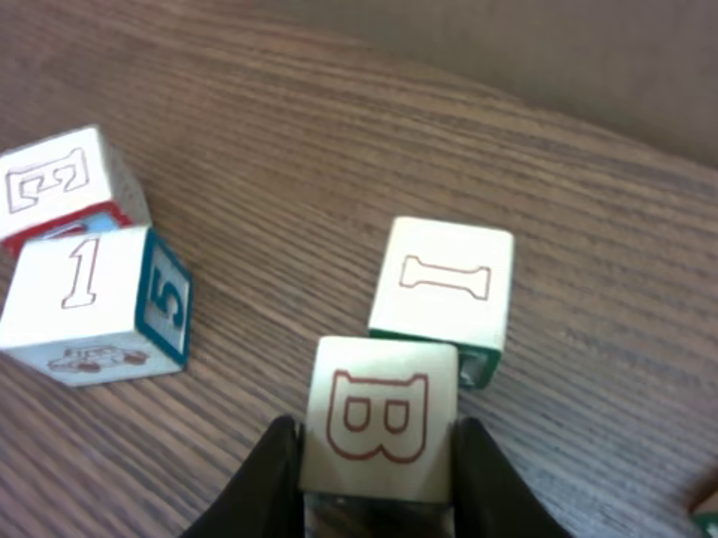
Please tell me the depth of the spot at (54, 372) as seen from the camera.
I'd estimate 12.6 cm.
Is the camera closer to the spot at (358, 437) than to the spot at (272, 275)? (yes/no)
yes
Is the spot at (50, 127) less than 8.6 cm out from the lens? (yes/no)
no
